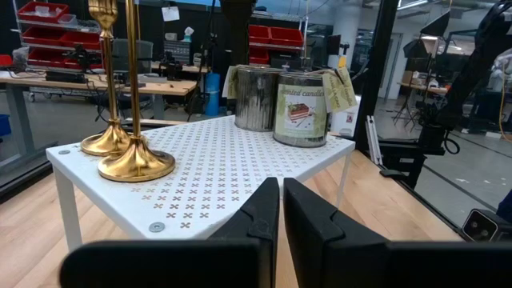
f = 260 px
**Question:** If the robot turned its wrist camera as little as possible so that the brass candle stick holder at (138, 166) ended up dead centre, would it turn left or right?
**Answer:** Left

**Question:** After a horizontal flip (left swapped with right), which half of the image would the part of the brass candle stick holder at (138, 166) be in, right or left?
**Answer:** Right

